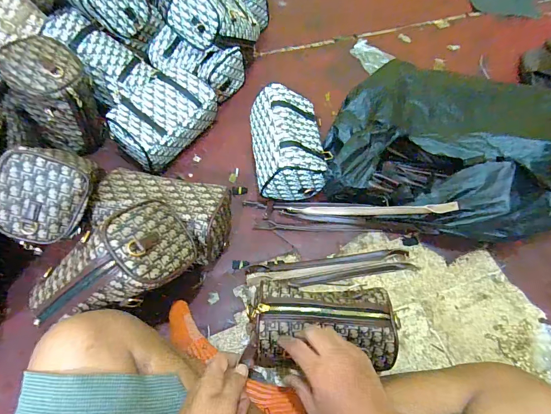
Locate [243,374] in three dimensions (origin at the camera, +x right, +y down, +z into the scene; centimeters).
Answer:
(-3.7, 19.1, 37.7)

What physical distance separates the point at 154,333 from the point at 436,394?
1.229 feet

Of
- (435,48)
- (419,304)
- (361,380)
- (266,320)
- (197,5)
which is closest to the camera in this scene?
(361,380)

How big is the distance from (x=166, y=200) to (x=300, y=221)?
27.4cm

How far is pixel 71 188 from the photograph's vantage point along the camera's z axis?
51.2 cm

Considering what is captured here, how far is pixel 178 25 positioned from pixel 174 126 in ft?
0.934

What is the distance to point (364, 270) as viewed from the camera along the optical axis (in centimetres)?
65.9

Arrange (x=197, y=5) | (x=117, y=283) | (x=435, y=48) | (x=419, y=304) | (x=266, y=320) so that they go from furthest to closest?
(x=435, y=48), (x=197, y=5), (x=419, y=304), (x=266, y=320), (x=117, y=283)

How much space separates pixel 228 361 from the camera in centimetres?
40.2

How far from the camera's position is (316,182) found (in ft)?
2.186

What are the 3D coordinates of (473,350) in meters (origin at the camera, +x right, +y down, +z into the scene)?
(0.356, 0.256, 0.585)

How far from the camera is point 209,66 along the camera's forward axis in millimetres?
824

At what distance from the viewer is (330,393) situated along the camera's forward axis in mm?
363

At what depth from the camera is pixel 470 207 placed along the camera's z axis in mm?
597

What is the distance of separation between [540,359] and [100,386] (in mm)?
696

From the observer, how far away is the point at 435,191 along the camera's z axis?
62.4cm

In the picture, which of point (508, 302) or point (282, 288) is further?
point (508, 302)

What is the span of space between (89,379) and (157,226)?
0.664 feet

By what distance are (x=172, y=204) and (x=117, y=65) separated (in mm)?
435

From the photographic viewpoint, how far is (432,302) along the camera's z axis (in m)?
0.628

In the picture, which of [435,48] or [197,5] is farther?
[435,48]

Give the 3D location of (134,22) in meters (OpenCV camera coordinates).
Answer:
(-0.351, -0.459, 0.823)

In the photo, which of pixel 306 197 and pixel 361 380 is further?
pixel 306 197
